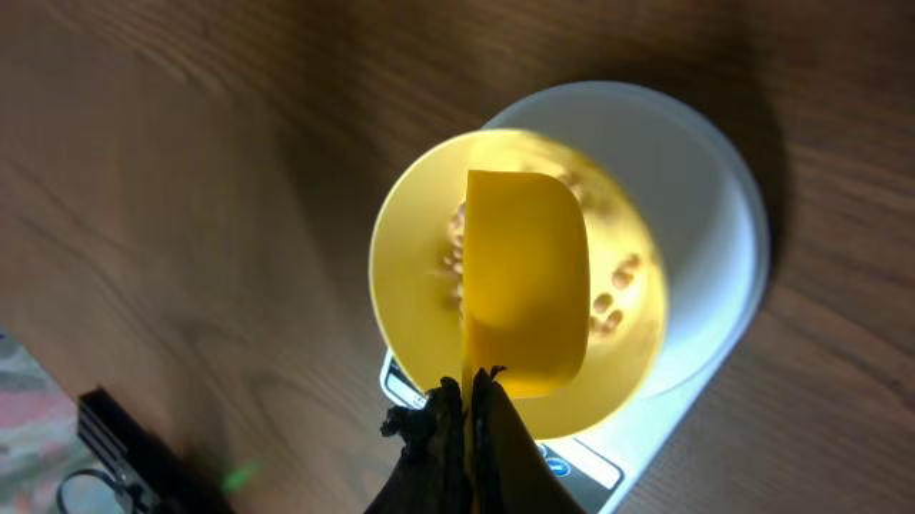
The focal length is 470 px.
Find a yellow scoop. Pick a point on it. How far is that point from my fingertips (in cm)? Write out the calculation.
Where the fingertips would meet: pixel (452, 424), depth ≈ 9.5 cm
Yellow scoop: pixel (525, 240), depth ≈ 11.1 cm
Ahead = object depth − fingertip depth = 11.1 − 9.5 = 1.6 cm
Right of the fingertips ≈ 1.7 cm
Down from the fingertips ≈ -3.8 cm
Straight-line distance = √(ahead² + right² + down²) = √(1.6² + 1.7² + (-3.8)²) = 4.5 cm
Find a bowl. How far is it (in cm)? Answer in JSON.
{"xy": [415, 279], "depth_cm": 21.6}
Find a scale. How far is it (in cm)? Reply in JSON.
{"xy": [675, 163], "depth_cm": 17.6}
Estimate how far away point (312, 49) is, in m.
0.30
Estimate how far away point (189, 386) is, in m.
0.44
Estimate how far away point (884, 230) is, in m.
0.18
